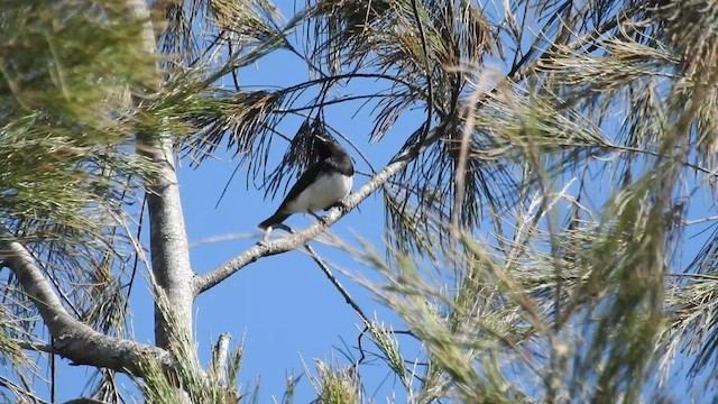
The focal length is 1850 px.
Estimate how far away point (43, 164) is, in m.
1.670
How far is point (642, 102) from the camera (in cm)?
187.3
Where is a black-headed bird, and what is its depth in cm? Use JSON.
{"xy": [318, 184], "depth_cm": 287.4}
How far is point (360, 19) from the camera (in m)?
2.271
